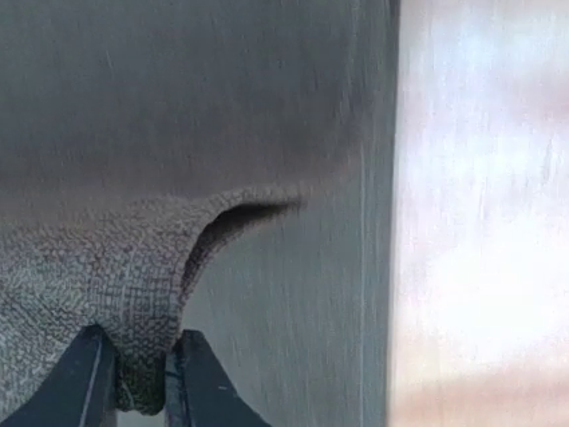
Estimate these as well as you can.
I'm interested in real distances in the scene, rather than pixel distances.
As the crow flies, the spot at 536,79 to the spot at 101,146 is 13.5 cm.
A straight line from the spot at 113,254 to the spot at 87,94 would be 14.3 cm long.
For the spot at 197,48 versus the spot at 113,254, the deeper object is the spot at 197,48.
